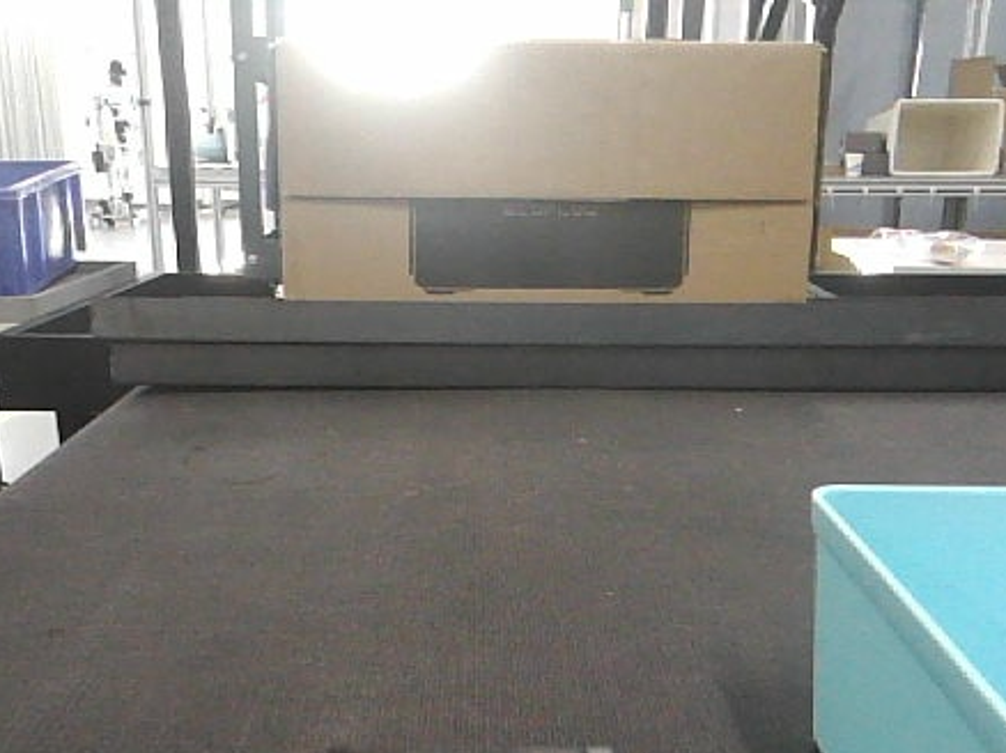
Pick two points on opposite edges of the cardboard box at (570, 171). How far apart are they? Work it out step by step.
Physical size ≈ 45.8 cm
Edges: (281, 171), (816, 171)
Apparent size = 816 - 281 = 535 px
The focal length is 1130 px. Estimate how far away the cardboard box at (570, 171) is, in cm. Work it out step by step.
Distance = focal length · physical size / apparent size = 1130 · 45.8 / 535 = 96.7 cm
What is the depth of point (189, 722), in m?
0.472
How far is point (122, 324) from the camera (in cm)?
101.2
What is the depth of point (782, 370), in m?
0.987
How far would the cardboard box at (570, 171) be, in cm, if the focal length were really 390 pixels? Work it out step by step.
Distance = focal length · physical size / apparent size = 390 · 45.8 / 535 = 33.4 cm
